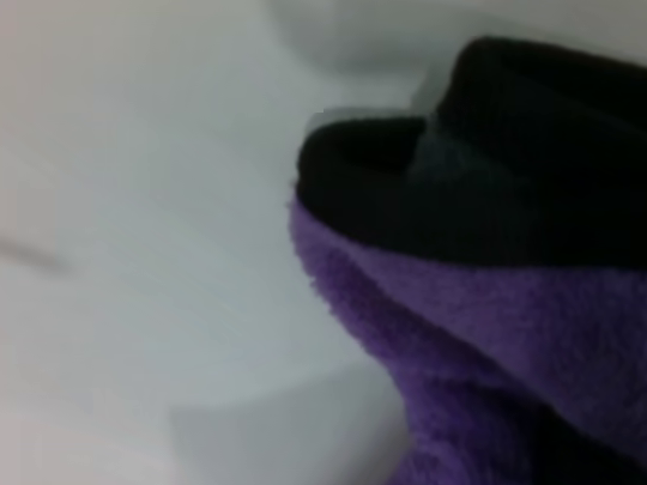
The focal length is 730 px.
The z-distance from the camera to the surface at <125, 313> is 133 millimeters.
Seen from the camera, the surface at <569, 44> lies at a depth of 121 millimeters.
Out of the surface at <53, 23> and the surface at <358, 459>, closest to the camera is the surface at <53, 23>.
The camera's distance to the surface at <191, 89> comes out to 120 millimeters.
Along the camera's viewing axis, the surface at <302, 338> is 132 millimeters out.
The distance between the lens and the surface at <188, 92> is 120 millimeters.
